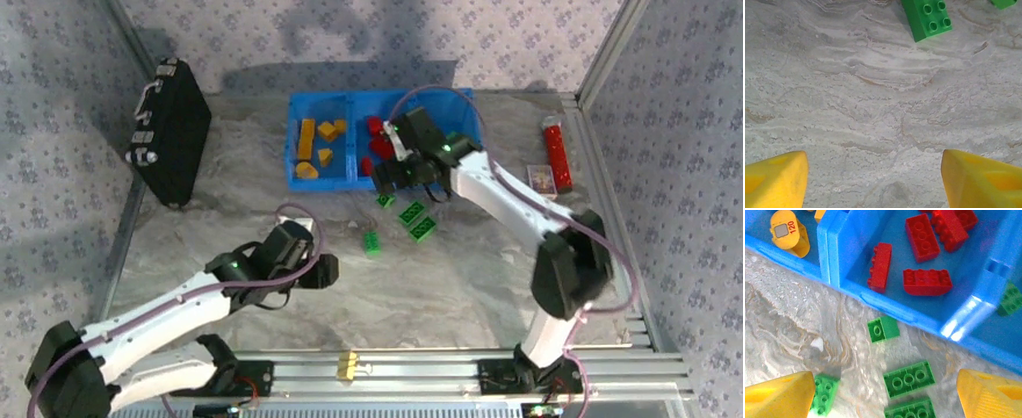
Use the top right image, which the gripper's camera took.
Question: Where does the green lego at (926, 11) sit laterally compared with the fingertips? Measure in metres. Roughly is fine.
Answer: 0.05 m to the right

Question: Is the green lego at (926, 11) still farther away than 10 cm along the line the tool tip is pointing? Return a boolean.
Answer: True

